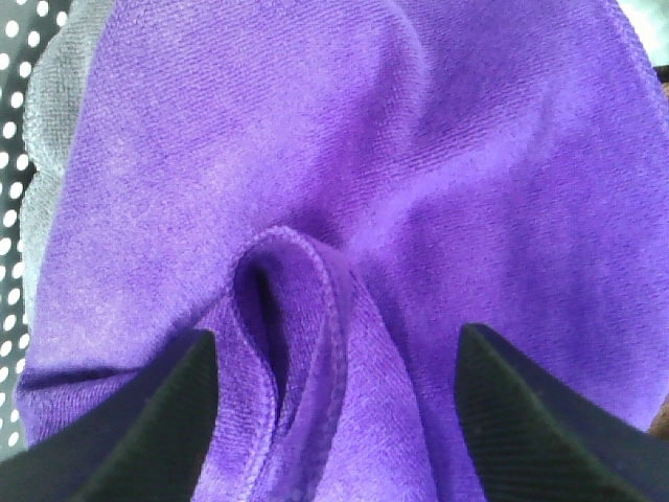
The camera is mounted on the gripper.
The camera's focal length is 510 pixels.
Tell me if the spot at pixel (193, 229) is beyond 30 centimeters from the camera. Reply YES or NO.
NO
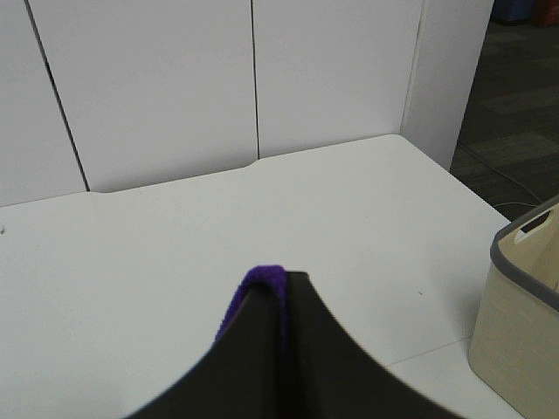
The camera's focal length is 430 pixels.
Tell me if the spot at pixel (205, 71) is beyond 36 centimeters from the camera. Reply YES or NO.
YES
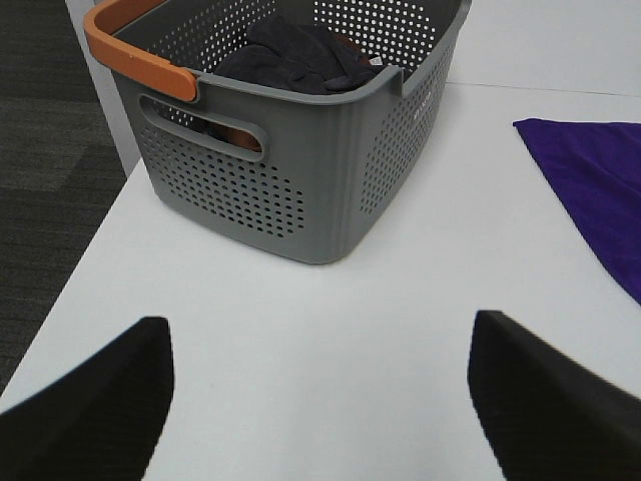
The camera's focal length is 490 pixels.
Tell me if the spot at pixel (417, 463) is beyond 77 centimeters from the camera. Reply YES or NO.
NO
